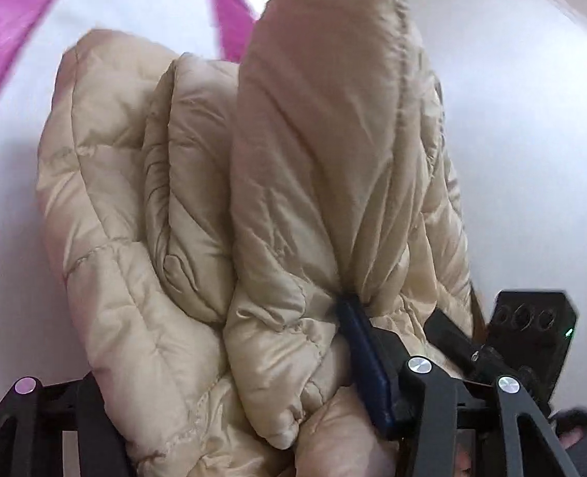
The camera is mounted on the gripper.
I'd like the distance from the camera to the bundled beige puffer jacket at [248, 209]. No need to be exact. Somewhere near 9 centimetres.
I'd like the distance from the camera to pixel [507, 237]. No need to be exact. Somewhere near 120 centimetres.
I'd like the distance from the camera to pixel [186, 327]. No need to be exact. Somewhere near 9 centimetres.
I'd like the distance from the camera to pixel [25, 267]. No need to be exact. Somewhere near 13 centimetres.
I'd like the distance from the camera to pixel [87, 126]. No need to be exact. Somewhere near 10 centimetres.
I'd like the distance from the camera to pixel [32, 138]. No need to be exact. Somewhere near 16 centimetres.
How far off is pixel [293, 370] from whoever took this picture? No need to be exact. Depth: 9 centimetres.
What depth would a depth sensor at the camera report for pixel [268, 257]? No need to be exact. About 9 centimetres from the camera.
